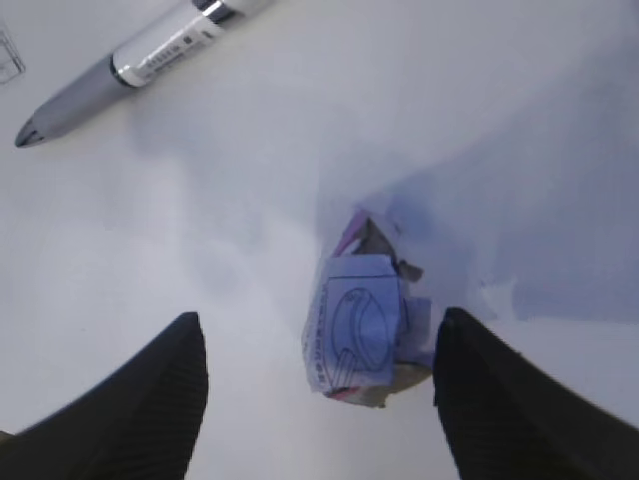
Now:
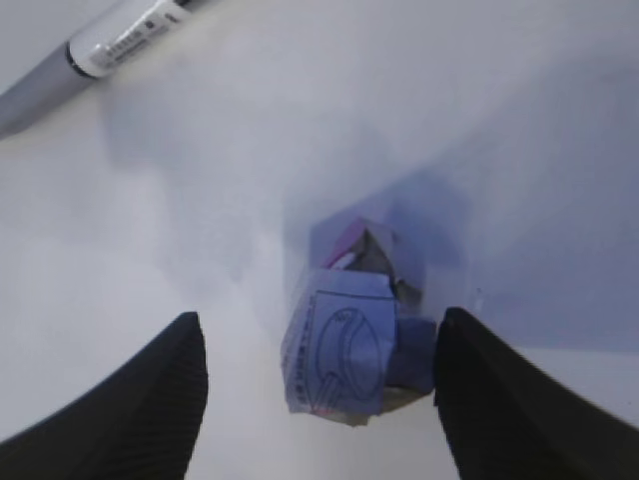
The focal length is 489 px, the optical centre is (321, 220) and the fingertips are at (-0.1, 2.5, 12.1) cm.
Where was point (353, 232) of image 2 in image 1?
[358, 221]
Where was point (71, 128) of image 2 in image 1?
[108, 133]
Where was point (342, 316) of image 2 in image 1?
[352, 296]
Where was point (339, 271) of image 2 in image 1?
[348, 256]
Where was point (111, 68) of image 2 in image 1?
[149, 78]
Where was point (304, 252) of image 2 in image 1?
[321, 240]
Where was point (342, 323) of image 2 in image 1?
[352, 303]
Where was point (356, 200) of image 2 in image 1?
[367, 194]
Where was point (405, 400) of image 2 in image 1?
[418, 378]
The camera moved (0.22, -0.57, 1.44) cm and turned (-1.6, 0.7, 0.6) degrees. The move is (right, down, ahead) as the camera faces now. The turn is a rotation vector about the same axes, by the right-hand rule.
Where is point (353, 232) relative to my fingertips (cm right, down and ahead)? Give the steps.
Match in image 1: (358, 221)
Lens distortion: small
Corrected for the turn = (358, 221) rotated by (1.6, -0.7, -0.6) degrees = (352, 207)
Parallax in y = 207 - 232 = -25 px
Pixels from centre = 207 - 220 = -13 px
Depth = (focal length * move down - pixels from centre * move ahead) / parallax = (489 * (-0.57) - (-13) * 1.44) / (-25) = (-278.73 - (-18.72)) / (-25) = -260.01 / (-25) = 10.4 cm
Right of the camera = (x - centre x) * depth / focal length = (353 - 321) * 10.4 / 489 = 0.7 cm
Down from the camera = (y - centre y) * depth / focal length = (232 - 220) * 10.4 / 489 = 0.3 cm
Offset = (right, down, depth) - fingertips = (0.7, 0.3, 10.4) - (-0.1, 2.5, 12.1) = (0.8, -2.2, -1.7) cm
Between the fingers? no
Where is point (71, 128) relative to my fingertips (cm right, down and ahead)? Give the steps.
Match in image 1: (108, 133)
Lens distortion: small
Corrected for the turn = (108, 133) rotated by (1.6, -0.7, -0.6) degrees = (99, 121)
Parallax in x = 99 - 71 = 28 px
Pixels from centre = 99 - 321 = -222 px
Depth = (focal length * move right - pixels from centre * move ahead) / parallax = (489 * 0.22 - (-222) * 1.44) / 28 = (107.58 - (-319.68)) / 28 = 427.26 / 28 = 15.3 cm
Right of the camera = (x - centre x) * depth / focal length = (71 - 321) * 15.3 / 489 = -7.8 cm
Down from the camera = (y - centre y) * depth / focal length = (128 - 220) * 15.3 / 489 = -2.9 cm
Offset = (right, down, depth) - fingertips = (-7.8, -2.9, 15.3) - (-0.1, 2.5, 12.1) = (-7.7, -5.4, 3.2) cm
Between the fingers? no
